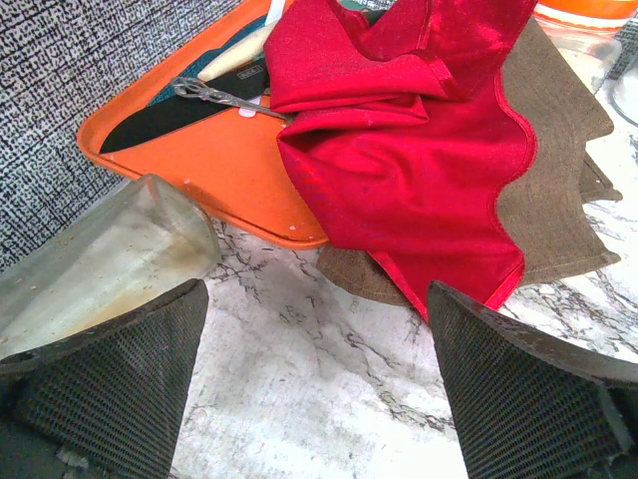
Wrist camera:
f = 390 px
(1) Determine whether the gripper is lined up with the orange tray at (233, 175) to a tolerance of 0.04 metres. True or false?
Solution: false
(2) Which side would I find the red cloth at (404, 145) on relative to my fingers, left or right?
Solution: right
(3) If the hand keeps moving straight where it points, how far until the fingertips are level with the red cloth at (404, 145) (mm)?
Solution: roughly 112 millimetres
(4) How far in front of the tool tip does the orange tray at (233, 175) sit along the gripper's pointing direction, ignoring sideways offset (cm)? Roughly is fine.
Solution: roughly 14 centimetres
